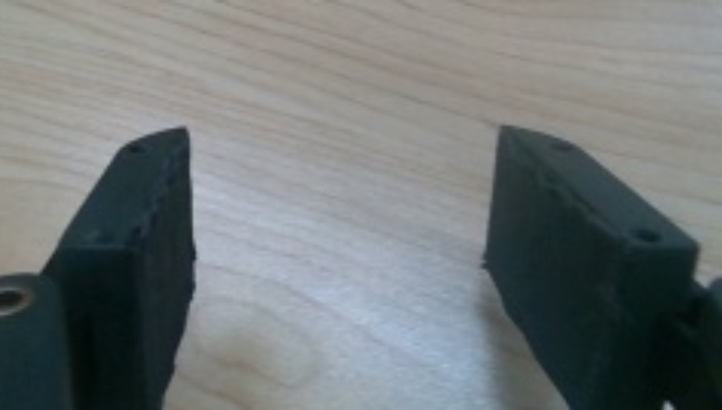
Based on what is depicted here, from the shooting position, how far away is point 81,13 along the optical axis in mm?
167

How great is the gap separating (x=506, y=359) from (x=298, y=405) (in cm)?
3.5

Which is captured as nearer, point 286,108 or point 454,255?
point 454,255

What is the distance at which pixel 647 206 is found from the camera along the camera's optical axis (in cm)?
7.8

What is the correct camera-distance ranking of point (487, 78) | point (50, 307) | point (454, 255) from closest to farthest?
point (50, 307)
point (454, 255)
point (487, 78)

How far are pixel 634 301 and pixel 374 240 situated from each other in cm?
6.0

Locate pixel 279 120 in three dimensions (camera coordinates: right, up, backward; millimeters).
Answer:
(-18, 18, -143)

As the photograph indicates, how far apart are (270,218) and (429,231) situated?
1.21 inches

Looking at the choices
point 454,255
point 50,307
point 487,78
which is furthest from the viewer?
point 487,78

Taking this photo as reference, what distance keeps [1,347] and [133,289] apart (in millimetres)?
14

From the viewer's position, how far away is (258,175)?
0.447 ft

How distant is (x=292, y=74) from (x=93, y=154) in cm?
4.8

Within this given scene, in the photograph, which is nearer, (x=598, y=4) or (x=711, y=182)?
(x=711, y=182)

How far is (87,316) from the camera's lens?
0.069 metres

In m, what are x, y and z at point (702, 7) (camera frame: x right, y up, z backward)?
(0.074, 0.043, -0.150)

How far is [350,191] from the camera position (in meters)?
0.133

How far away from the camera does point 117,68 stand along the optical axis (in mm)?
155

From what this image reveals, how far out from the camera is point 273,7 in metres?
0.162

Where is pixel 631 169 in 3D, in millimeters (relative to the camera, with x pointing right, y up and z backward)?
(50, 7, -131)

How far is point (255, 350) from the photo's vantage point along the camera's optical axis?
0.118m

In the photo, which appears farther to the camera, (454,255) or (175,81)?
(175,81)

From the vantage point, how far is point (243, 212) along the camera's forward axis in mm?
132
